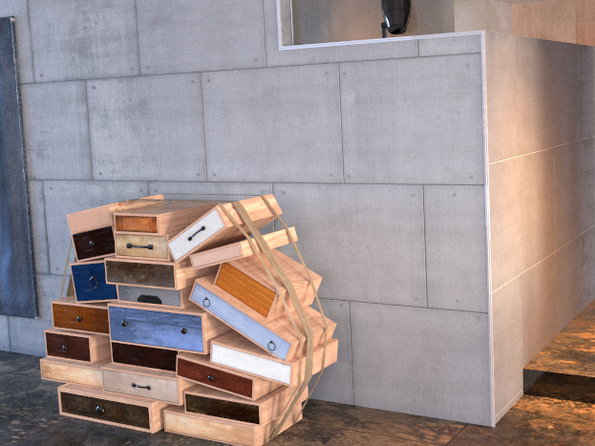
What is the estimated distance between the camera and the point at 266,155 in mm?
5156

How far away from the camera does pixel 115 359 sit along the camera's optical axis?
16.8 ft

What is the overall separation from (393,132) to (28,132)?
9.66 ft

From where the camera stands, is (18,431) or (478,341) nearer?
(478,341)

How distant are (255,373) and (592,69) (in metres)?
3.69

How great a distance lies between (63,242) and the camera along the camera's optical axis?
622 centimetres

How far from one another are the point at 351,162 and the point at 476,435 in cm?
165

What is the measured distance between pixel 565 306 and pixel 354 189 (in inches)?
78.9

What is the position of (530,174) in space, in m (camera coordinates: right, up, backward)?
(1.42, 0.30, -5.08)

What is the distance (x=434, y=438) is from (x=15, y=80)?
3.90 m

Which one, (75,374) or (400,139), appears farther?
(75,374)

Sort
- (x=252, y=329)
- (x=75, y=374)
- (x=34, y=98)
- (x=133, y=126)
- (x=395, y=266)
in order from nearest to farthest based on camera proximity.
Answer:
(x=252, y=329)
(x=395, y=266)
(x=75, y=374)
(x=133, y=126)
(x=34, y=98)

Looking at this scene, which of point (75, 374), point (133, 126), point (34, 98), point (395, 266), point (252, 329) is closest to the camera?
point (252, 329)

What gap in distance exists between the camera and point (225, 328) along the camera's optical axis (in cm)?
481

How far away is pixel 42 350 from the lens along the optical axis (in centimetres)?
651

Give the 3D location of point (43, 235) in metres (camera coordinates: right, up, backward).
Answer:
(-1.85, -0.09, -6.32)

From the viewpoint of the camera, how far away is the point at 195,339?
4.69m

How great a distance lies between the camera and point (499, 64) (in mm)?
4556

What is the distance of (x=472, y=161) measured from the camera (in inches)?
175

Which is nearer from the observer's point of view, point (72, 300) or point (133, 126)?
point (72, 300)

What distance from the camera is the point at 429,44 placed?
4485 millimetres

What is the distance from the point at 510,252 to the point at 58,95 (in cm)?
333

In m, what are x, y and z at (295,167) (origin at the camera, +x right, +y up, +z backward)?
(-0.01, 0.33, -5.06)
